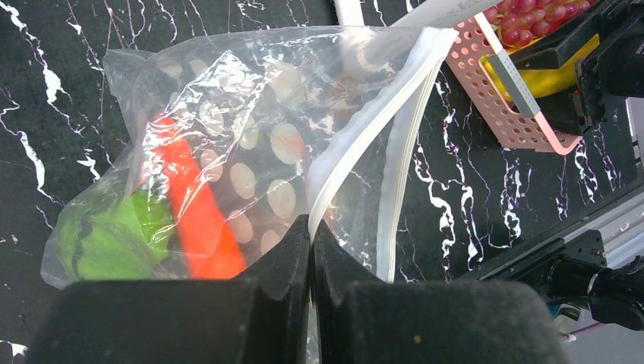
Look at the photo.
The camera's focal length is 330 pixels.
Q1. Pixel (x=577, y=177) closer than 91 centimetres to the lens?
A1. Yes

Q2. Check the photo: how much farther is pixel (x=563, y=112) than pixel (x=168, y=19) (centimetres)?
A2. 5.6 centimetres

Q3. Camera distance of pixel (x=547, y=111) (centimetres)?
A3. 37.3 centimetres

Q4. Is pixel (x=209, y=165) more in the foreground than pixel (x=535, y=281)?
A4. Yes

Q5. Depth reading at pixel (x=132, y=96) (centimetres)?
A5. 29.3 centimetres

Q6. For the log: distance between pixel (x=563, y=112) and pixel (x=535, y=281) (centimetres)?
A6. 24.3 centimetres

